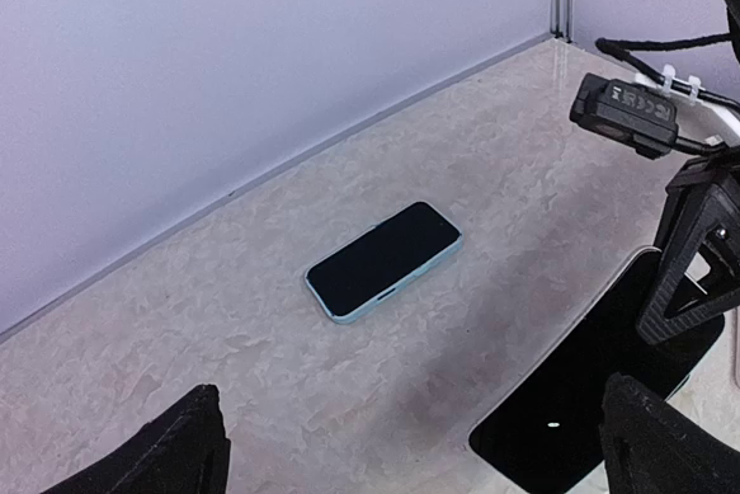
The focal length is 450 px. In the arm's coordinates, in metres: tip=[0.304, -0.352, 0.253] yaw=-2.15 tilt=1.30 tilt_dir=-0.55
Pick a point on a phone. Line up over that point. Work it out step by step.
Phone: at (364, 272)
Going straight down, the gripper lands: below the picture
Error right in the picture ≈ -0.070 m
Error up in the picture ≈ 0.226 m
Picture right, in the arm's axes = (cos(yaw), sin(yaw)) = (cos(-2.15), sin(-2.15)) = (-0.547, -0.837)
Picture up, in the arm's axes = (-sin(yaw), cos(yaw)) = (0.837, -0.547)
Move = error right · picture right + error up · picture up = -0.070 · (-0.547, -0.837) + 0.226 · (0.837, -0.547) = (0.227, -0.065) m
Target = tip + move = (0.304, -0.352) + (0.227, -0.065) = (0.531, -0.417) m
Distance to move = √(0.227² + (-0.065)²) = 0.236 m
Already lined up (within 0.02 m)? 0.236 ≥ 0.02, so no
